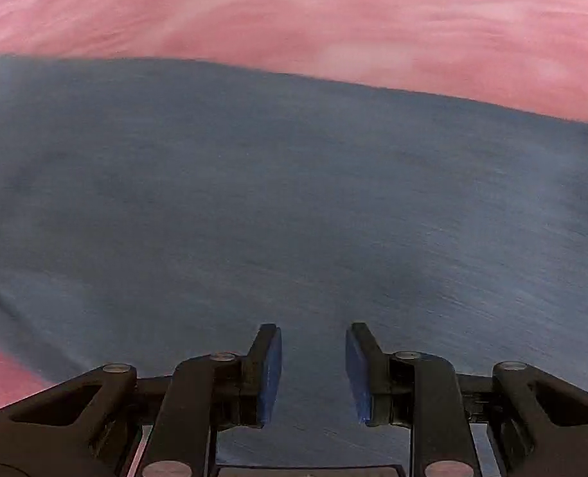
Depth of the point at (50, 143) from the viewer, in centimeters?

Roughly 23.6 centimetres

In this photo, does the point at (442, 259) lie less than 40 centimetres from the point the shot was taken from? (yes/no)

Yes

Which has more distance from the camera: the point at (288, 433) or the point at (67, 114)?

The point at (67, 114)

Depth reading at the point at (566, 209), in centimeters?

Roughly 17.2 centimetres

